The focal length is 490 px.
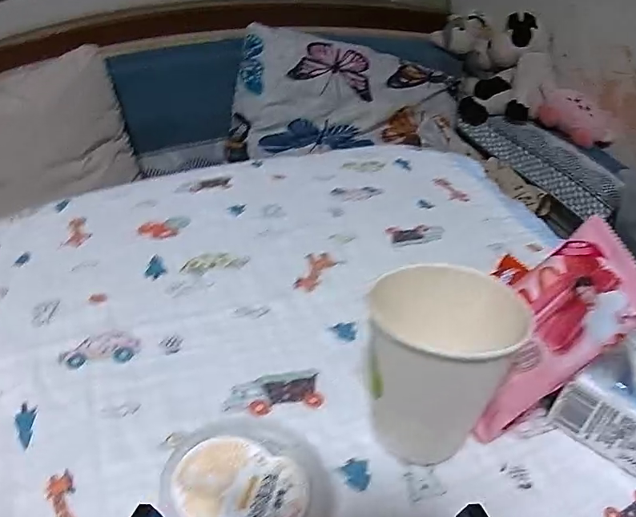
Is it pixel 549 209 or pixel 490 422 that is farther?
pixel 549 209

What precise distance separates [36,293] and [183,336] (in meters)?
0.140

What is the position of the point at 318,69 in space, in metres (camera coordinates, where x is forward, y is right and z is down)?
(1.136, 0.003, -0.463)

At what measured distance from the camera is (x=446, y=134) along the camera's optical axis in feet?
3.876

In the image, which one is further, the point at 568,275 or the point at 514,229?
the point at 514,229

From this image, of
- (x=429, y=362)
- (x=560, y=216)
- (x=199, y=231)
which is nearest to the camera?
(x=429, y=362)

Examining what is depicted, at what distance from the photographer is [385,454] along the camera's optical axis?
0.236 metres

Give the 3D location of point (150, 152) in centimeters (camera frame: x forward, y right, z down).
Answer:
(115.3, -40.0, -27.6)

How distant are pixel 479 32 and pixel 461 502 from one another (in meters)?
1.403

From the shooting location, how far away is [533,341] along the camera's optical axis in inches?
9.45

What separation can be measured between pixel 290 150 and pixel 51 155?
1.737 ft

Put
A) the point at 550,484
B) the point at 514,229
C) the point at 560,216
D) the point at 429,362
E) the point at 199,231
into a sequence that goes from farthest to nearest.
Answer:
1. the point at 560,216
2. the point at 514,229
3. the point at 199,231
4. the point at 550,484
5. the point at 429,362

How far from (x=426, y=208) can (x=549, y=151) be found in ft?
2.767

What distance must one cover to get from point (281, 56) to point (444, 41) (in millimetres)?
530

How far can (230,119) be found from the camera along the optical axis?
3.878 ft

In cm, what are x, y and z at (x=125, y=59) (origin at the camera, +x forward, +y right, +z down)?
(108.1, -45.2, -51.2)

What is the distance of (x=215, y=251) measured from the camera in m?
0.388

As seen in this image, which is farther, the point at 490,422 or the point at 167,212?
the point at 167,212

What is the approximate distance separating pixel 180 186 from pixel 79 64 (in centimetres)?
70.0

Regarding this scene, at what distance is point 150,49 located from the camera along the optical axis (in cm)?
119.5

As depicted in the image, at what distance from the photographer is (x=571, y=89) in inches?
48.14

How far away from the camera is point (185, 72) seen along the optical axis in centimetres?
111.8

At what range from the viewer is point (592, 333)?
21.6 centimetres
